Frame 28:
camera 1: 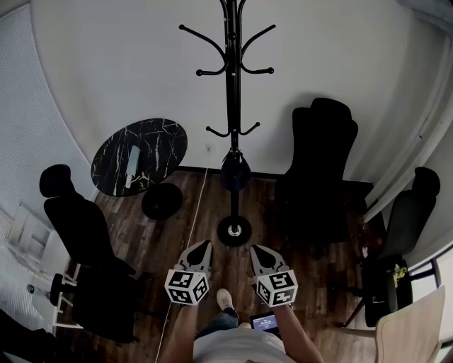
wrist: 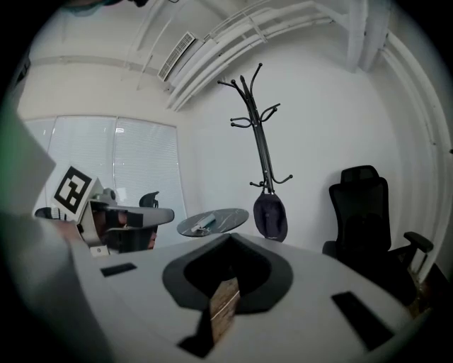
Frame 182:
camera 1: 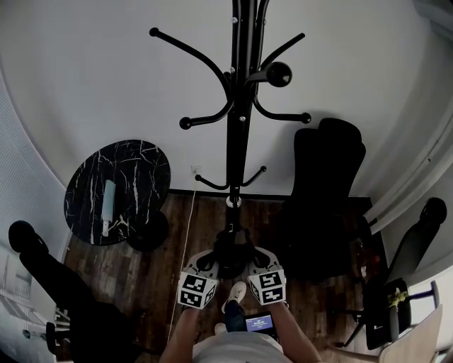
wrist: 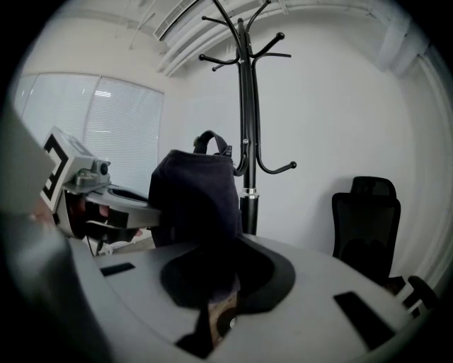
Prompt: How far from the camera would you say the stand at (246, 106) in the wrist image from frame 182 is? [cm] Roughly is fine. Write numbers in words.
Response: twenty-three centimetres

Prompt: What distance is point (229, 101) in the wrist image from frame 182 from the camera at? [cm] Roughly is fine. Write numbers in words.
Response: ninety-eight centimetres

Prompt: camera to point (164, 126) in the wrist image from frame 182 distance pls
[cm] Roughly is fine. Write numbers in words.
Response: one hundred forty-nine centimetres

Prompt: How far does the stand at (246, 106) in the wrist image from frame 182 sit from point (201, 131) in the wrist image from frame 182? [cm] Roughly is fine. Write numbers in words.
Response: one hundred fifteen centimetres

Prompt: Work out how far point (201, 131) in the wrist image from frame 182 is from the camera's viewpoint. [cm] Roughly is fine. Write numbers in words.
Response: one hundred twenty-three centimetres

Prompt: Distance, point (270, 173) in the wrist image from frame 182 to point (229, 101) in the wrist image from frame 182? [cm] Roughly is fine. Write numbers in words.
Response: one hundred eight centimetres

